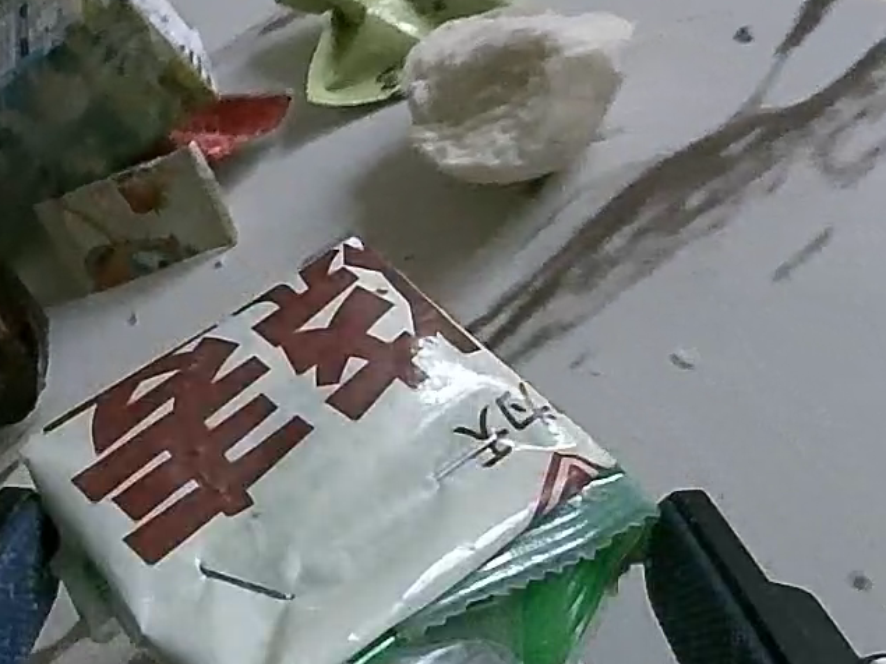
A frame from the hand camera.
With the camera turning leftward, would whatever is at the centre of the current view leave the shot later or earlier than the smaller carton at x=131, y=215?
earlier

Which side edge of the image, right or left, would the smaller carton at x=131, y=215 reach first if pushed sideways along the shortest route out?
left

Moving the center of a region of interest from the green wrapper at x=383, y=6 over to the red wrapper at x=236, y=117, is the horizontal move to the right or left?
left

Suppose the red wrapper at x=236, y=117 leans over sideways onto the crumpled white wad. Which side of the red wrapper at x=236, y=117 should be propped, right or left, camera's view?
right

